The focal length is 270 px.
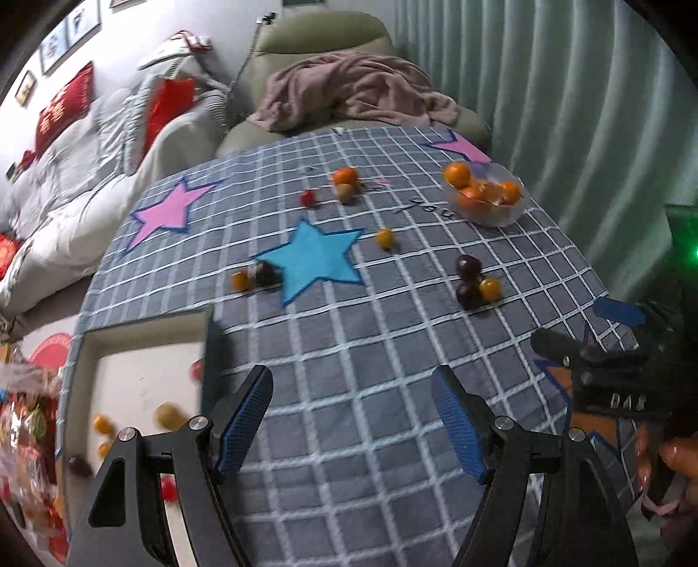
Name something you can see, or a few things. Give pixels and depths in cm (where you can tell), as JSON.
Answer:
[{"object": "clear bowl", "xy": [508, 215]}, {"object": "pale green curtain", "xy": [588, 109]}, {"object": "white tray", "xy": [139, 371], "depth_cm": 21.1}, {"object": "pink blanket", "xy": [358, 91], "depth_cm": 73.0}, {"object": "kiwi", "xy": [344, 190], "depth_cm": 33.9}, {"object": "grey checked tablecloth", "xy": [349, 357], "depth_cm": 22.3}]

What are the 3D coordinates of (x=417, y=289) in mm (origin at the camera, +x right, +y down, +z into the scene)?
(64, -9, 260)

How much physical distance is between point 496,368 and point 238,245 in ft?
1.04

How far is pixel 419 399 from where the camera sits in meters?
0.20

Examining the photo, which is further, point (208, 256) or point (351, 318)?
point (208, 256)

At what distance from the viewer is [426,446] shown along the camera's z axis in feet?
0.57

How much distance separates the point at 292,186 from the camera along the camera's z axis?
0.39 m

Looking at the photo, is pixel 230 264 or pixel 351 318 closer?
pixel 351 318

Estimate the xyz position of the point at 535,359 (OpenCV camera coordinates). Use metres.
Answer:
(0.173, 0.058, 0.207)

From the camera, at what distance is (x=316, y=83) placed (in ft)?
2.23

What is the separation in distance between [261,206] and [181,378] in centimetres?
26.1

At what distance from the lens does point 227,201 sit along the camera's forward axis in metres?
0.38

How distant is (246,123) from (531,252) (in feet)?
3.18

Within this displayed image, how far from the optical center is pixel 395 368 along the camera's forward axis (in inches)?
8.46

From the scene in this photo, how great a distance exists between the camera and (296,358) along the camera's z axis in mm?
224

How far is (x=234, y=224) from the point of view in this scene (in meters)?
0.34

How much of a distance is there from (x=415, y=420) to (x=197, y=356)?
0.667 feet

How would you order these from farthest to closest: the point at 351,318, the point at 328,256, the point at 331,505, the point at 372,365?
1. the point at 328,256
2. the point at 351,318
3. the point at 372,365
4. the point at 331,505
